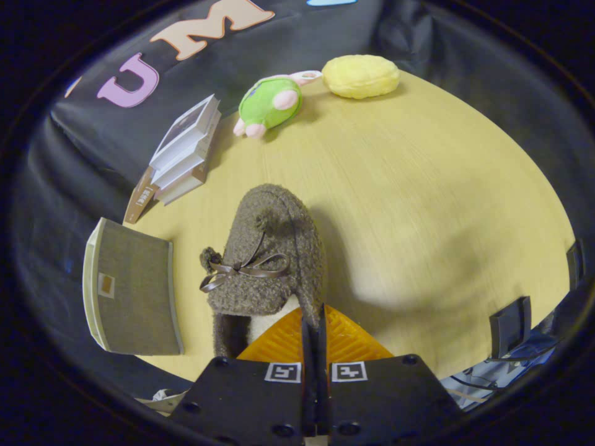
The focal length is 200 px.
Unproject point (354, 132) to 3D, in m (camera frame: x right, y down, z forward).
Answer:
(0.093, -0.180, 0.306)

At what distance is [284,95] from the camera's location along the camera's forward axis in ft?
0.965

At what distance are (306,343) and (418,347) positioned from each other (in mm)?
155

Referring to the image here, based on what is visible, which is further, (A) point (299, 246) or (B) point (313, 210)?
(B) point (313, 210)

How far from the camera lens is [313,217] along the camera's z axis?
10.51 inches

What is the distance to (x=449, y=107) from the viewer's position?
24.9 cm

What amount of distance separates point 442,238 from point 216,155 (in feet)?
1.625

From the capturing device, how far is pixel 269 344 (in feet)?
0.301

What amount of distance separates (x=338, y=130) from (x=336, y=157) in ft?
0.257

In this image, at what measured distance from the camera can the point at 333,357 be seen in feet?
0.255

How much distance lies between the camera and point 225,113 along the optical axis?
1.852 ft

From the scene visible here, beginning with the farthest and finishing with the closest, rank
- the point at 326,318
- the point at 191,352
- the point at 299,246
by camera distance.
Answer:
1. the point at 191,352
2. the point at 299,246
3. the point at 326,318

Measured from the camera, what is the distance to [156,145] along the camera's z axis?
69.9 cm

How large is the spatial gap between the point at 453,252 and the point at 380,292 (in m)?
0.098

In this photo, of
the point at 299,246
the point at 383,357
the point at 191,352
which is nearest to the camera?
the point at 383,357

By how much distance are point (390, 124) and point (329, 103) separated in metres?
0.166

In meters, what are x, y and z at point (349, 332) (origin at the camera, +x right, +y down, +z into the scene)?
(0.029, 0.074, 0.101)

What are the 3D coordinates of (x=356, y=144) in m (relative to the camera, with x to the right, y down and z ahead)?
(0.091, -0.145, 0.294)

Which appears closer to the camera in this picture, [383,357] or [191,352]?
[383,357]

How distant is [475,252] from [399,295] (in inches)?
4.24

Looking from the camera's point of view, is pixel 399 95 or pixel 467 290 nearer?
pixel 467 290

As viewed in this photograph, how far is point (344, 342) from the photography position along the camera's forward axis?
9.0cm

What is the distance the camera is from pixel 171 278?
0.337 meters
